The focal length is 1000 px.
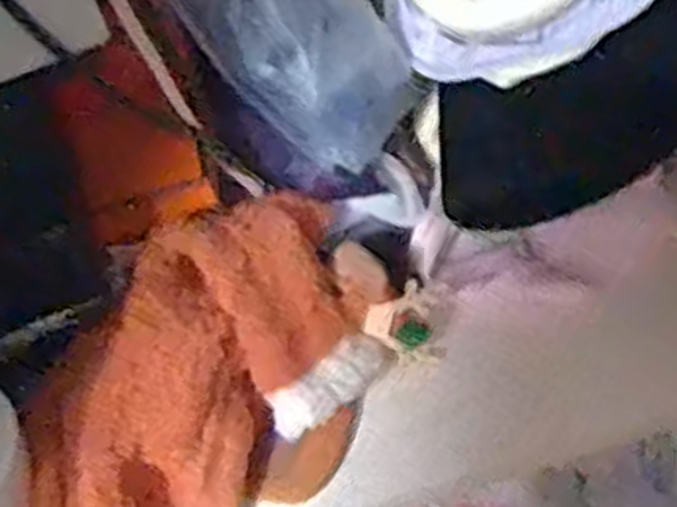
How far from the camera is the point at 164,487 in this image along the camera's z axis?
406mm

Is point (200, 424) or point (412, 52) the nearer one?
point (200, 424)

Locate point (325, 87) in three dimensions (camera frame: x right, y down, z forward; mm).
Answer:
(-6, -81, 499)

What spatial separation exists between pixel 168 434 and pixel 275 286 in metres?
0.082

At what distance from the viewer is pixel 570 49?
49.4 centimetres

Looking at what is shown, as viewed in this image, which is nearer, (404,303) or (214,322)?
(214,322)

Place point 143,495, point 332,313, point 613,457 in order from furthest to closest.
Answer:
point 613,457 → point 332,313 → point 143,495

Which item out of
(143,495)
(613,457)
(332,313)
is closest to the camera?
(143,495)

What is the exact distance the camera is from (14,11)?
42.2cm

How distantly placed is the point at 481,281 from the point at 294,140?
120 millimetres

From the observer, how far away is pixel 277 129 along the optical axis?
1.618 feet

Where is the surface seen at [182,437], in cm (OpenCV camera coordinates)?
(-6.4, 7.6, 41.0)

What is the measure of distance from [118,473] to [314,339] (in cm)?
11.1

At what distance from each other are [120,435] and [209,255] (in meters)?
0.083

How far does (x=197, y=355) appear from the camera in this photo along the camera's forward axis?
0.411 m

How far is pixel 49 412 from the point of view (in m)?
0.418

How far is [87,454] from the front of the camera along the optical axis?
1.279 feet

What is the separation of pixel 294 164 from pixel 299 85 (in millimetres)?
38

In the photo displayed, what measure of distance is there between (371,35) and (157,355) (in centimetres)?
20.8

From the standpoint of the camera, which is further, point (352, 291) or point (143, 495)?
point (352, 291)

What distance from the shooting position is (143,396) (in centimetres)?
40.0

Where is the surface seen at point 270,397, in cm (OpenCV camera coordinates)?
(-3.0, 6.4, 44.0)

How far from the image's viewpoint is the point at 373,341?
469 millimetres
